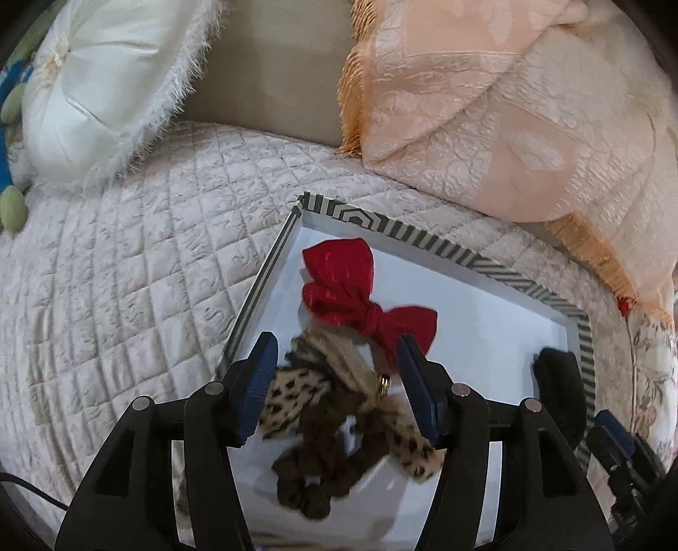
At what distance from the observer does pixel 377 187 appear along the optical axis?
0.854ft

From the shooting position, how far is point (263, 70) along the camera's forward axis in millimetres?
240

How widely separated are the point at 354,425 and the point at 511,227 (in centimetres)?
30.4

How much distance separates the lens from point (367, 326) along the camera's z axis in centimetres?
15.6

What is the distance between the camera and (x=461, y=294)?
0.207 m

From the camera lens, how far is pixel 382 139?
0.247 meters

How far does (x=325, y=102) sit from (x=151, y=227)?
0.235m

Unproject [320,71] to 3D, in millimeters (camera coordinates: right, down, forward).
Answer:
(-18, -236, 231)

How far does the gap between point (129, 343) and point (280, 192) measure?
0.608 feet

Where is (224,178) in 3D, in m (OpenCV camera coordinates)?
(-0.112, -0.101, 0.235)

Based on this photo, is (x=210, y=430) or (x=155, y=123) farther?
(x=155, y=123)

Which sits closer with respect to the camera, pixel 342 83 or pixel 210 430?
pixel 210 430

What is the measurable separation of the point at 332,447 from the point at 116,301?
7.53 inches

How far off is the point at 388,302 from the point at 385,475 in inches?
4.89

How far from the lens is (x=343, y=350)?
14.2 cm

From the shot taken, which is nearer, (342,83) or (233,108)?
(342,83)

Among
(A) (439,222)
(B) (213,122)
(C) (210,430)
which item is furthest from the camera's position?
(B) (213,122)

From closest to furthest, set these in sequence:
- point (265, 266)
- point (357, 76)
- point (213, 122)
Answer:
point (265, 266) → point (357, 76) → point (213, 122)

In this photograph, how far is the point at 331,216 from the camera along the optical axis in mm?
198

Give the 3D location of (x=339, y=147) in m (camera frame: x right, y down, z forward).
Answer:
(0.005, -0.161, 0.294)

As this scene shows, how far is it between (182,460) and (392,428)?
0.442 ft

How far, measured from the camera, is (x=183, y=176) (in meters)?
0.226

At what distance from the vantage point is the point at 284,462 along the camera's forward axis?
0.371 ft
